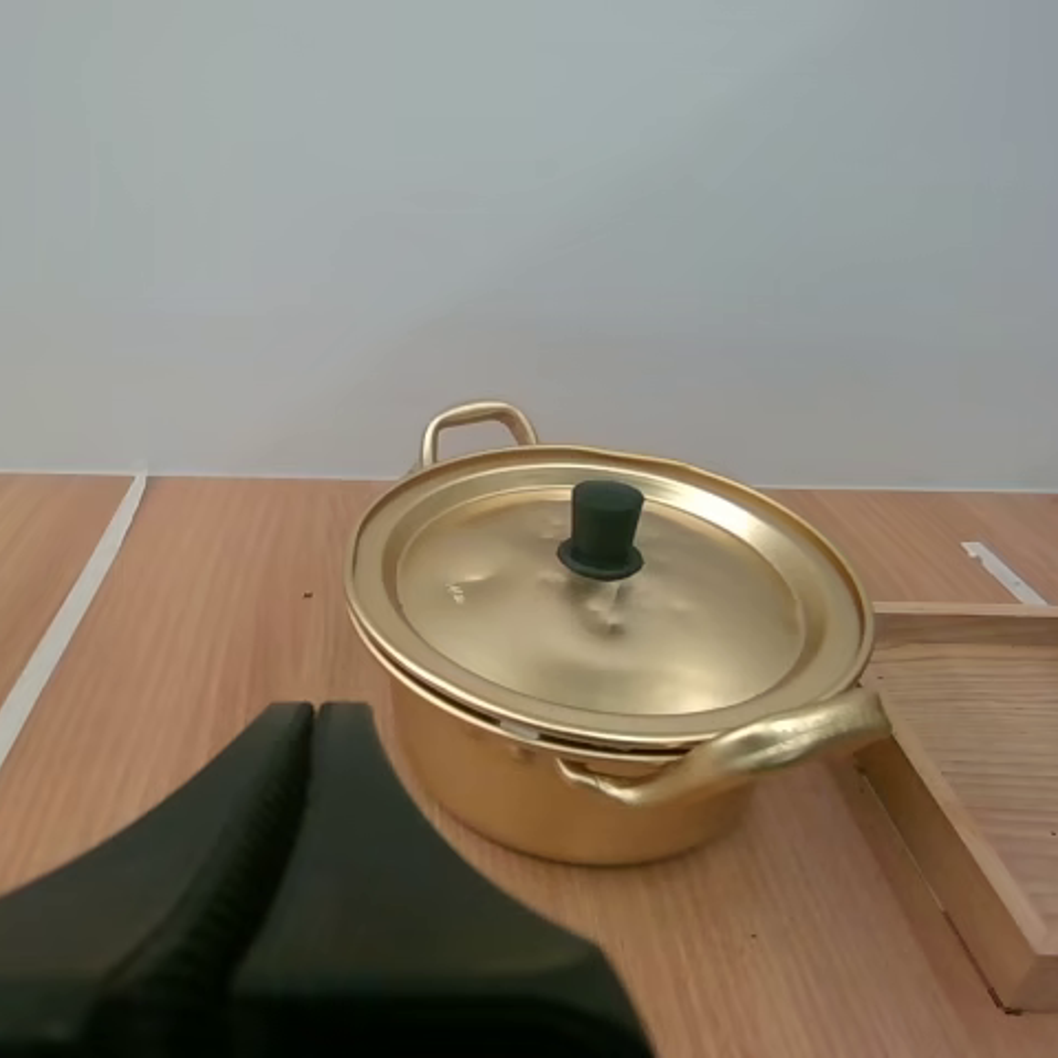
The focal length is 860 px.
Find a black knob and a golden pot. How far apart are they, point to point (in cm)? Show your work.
Black knob: pixel (607, 508), depth ≈ 26.7 cm
Golden pot: pixel (618, 638), depth ≈ 25.3 cm
Difference in the image plane ≈ 3.9 cm
Depth difference = 26.7 − 25.3 = 1.4 cm
Straight-line distance = √(difference in the image plane² + depth difference²) = √(3.9² + 1.4²) = 4.1 cm
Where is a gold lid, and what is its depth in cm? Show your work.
Pixel: (743, 622)
Edges: (364, 518), (855, 678)
Size in pixels = √((855 − 364)² + (678 − 518)²) = 516 px
Actual size ≈ 16.5 cm
Distance from the camera = focal length × actual size ÷ size in pixels = 860 × 16.5 ÷ 516 = 27.5 cm
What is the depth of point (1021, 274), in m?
0.432
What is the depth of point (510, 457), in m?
0.351
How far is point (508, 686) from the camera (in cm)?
24.0
